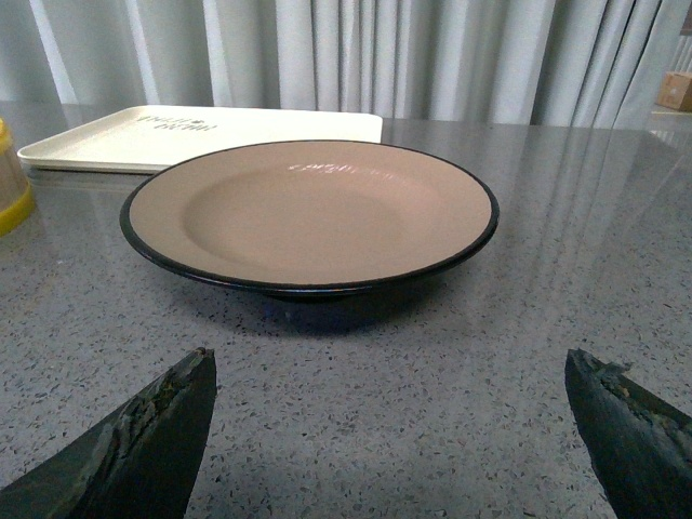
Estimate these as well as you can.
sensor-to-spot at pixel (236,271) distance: 196 millimeters.
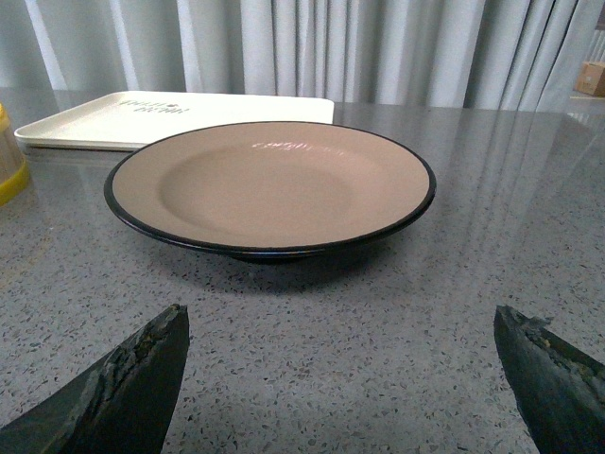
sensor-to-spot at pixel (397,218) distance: 207 millimeters.
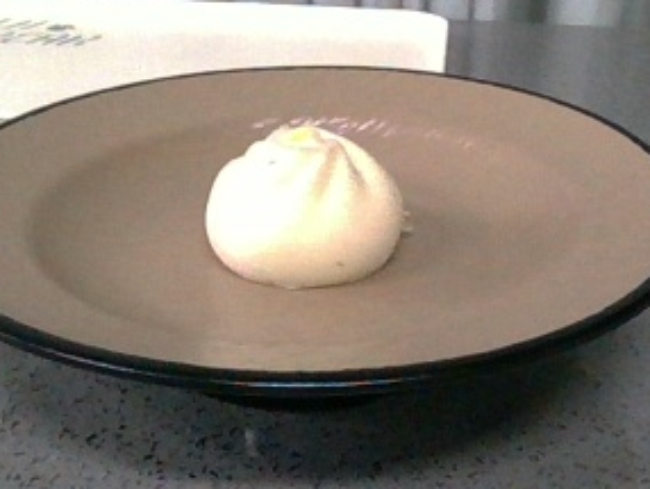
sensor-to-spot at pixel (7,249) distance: 247 millimeters.
